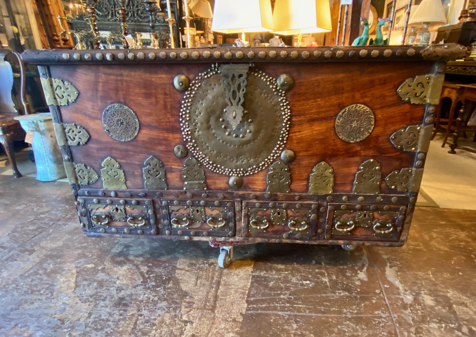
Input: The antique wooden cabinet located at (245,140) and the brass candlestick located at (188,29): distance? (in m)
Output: 0.52 meters
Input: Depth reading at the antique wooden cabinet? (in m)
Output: 1.36 meters
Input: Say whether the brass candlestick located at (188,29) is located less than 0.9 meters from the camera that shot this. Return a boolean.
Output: false
